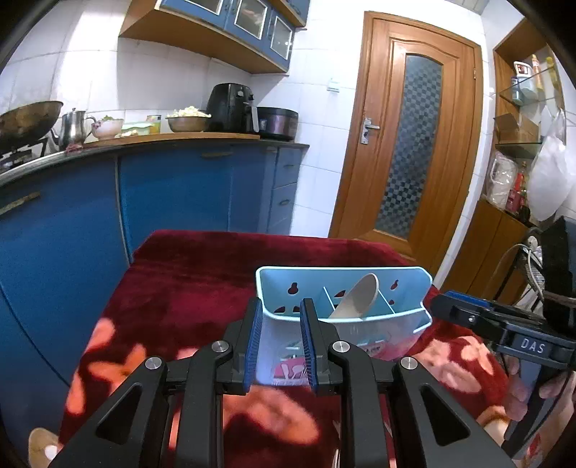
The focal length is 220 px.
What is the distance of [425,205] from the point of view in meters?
1.22

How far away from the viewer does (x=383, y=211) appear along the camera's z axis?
4.478 feet

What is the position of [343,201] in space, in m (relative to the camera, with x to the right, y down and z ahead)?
(0.410, -0.303, 1.445)

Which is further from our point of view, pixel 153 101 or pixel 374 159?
pixel 374 159

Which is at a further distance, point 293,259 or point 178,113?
point 178,113

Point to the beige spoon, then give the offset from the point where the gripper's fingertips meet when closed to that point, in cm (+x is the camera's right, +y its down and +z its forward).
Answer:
(355,297), offset (5.4, 0.3, 2.6)

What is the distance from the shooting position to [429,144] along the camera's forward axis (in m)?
1.06

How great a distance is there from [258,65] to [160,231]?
1325 mm

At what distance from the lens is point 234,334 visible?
0.300 ft

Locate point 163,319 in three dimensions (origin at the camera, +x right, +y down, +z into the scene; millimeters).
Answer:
(-148, 91, 237)

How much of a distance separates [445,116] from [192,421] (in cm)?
161.1

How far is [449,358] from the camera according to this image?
0.711ft

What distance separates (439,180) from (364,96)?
2.348ft

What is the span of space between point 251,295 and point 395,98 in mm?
1439

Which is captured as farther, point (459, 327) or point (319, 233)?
point (319, 233)

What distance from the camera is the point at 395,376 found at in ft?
0.20

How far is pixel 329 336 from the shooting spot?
88 mm

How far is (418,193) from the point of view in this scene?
1.22 metres
